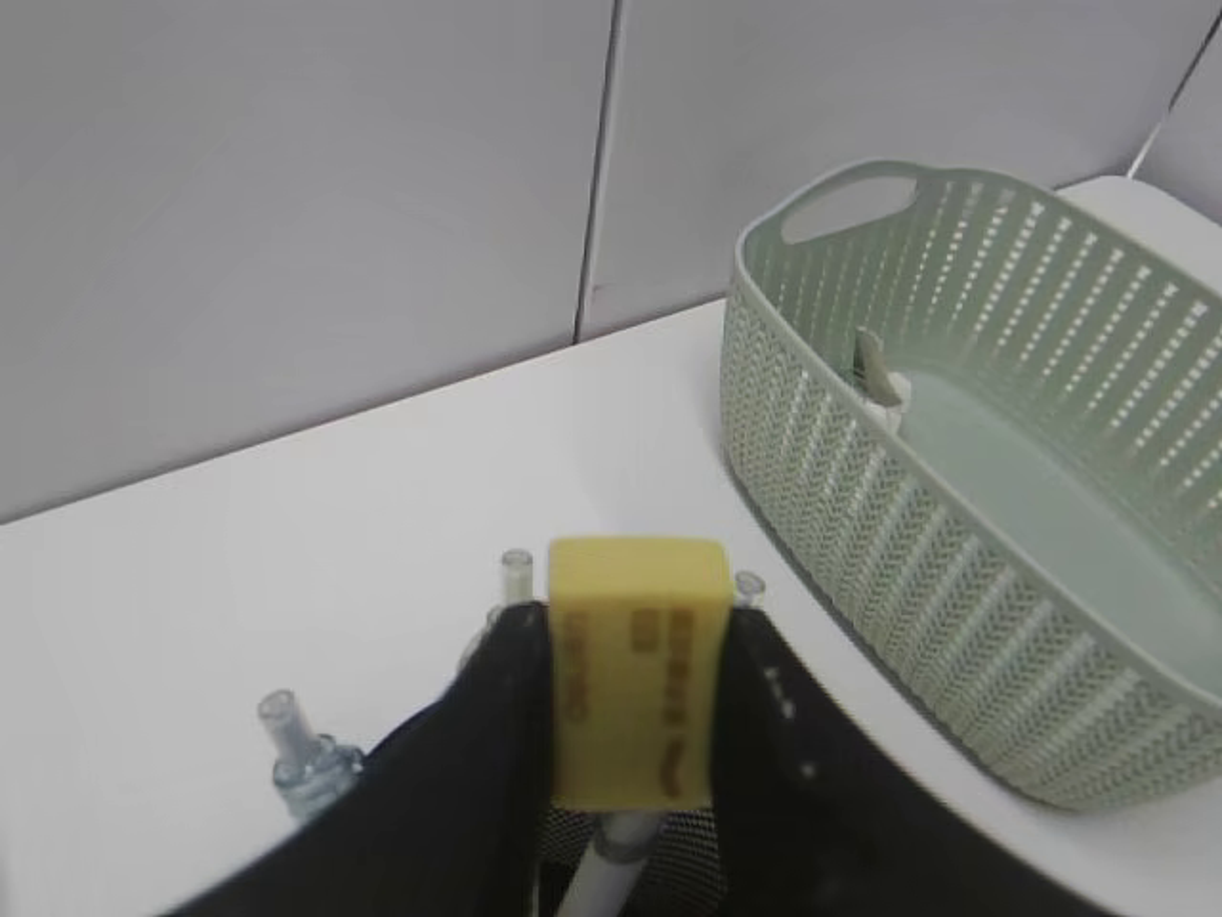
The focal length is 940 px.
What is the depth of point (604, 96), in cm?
32.4
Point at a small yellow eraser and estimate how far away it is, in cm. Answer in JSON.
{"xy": [638, 616], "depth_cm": 10.5}
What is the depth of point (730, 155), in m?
0.379
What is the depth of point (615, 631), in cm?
10.6
